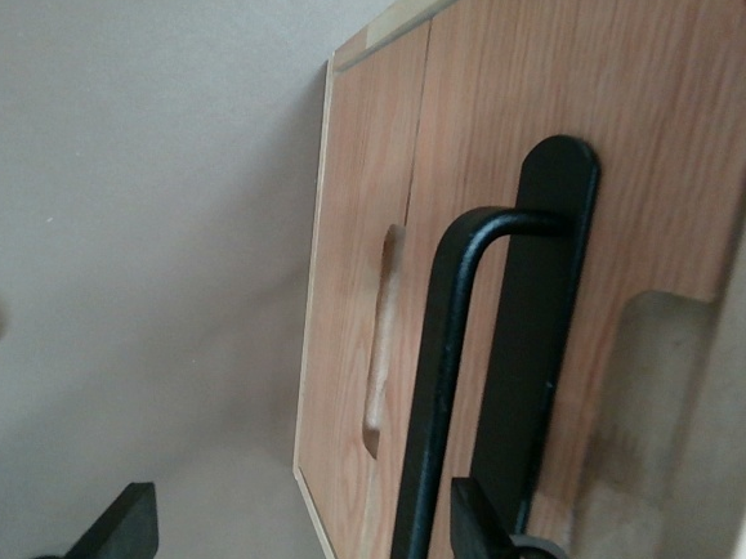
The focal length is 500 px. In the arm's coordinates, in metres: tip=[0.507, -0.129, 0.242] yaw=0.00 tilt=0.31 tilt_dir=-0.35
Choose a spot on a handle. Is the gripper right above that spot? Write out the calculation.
Handle: pixel (438, 399)
Spot straight below the gripper: (230, 296)
Error right in the picture ≈ 0.033 m
Error up in the picture ≈ 0.032 m (measured parallel to the ground, though from here the point appears below the landing spot)
Picture right, in the arm's axes = (cos(yaw), sin(yaw)) = (cos(0.00), sin(0.00)) = (1.000, 0.000)
Picture up, in the arm's axes = (-sin(yaw), cos(yaw)) = (0.000, 1.000)
Move = error right × picture right + error up × picture up = 0.033 × (1.000, 0.000) + 0.032 × (0.000, 1.000) = (0.033, 0.032) m
Target = tip + move = (0.507, -0.129) + (0.033, 0.032) = (0.540, -0.097) m
Distance to move = √(0.033² + 0.032²) = 0.046 m
Lined up (within 0.02 m)? 0.046 ≥ 0.02, so no
